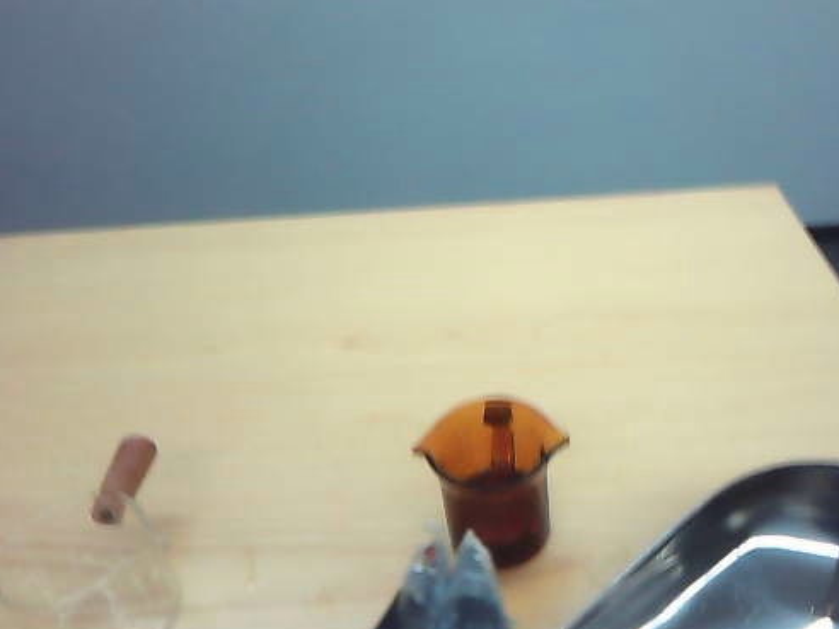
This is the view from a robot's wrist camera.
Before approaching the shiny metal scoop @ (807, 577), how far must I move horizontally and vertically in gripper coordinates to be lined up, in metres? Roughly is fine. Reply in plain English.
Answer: To line the gripper up with the shiny metal scoop @ (807, 577) in its own frame, it should move 0.12 m right and 0.20 m down.
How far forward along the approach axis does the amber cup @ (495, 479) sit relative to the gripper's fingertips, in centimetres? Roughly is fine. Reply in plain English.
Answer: The fingertips would draw even with the amber cup @ (495, 479) after a forward move of 18 cm.
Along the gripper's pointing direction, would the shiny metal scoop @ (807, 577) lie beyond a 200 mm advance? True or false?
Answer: false
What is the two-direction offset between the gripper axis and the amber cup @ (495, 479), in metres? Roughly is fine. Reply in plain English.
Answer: The alignment correction needed for the amber cup @ (495, 479) in the gripper's own frame is 0.01 m left and 0.18 m down.
